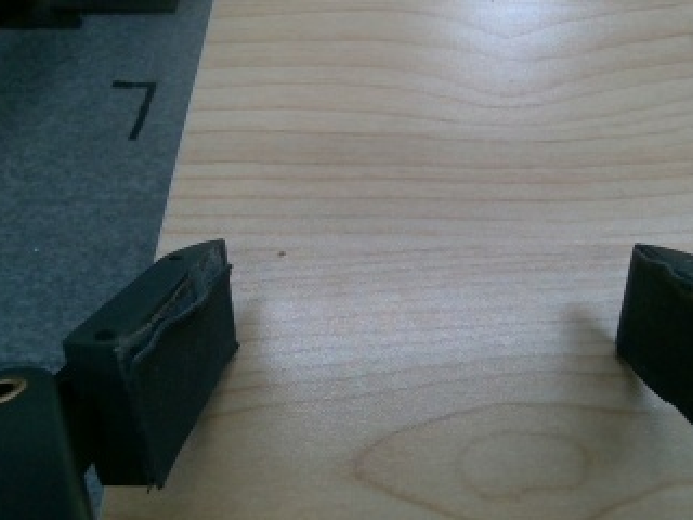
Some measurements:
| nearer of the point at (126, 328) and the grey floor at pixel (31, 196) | The point at (126, 328). |
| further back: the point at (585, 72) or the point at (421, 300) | The point at (585, 72). |
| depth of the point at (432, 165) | 120 mm. |
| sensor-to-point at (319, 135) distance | 126 mm. |
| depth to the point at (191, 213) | 117 mm. |
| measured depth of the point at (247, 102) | 132 mm. |
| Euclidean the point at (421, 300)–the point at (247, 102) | 74 mm. |
